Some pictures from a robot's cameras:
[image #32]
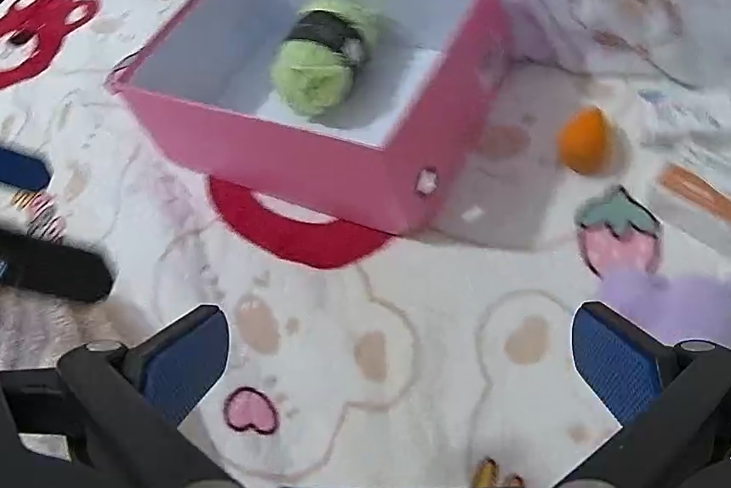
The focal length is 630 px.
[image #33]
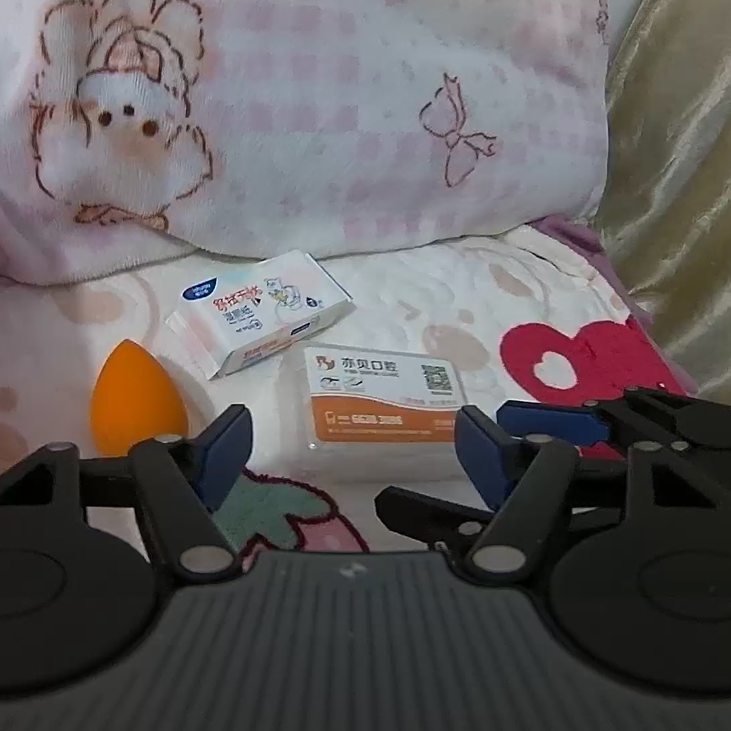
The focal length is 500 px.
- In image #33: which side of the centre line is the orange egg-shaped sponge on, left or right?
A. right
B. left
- B
